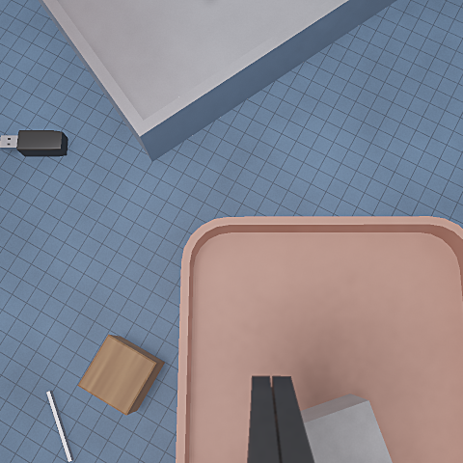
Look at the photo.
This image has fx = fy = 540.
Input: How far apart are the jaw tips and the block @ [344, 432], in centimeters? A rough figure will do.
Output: ~10 cm.
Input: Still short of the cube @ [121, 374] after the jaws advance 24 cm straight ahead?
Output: Nope.
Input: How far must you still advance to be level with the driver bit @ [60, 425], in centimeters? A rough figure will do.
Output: ~11 cm.
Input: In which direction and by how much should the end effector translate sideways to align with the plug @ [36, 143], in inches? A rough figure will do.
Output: 5 in left.
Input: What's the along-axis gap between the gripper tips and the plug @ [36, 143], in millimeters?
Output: ~184 mm.
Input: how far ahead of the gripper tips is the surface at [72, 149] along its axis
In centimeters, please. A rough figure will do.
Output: ~20 cm.
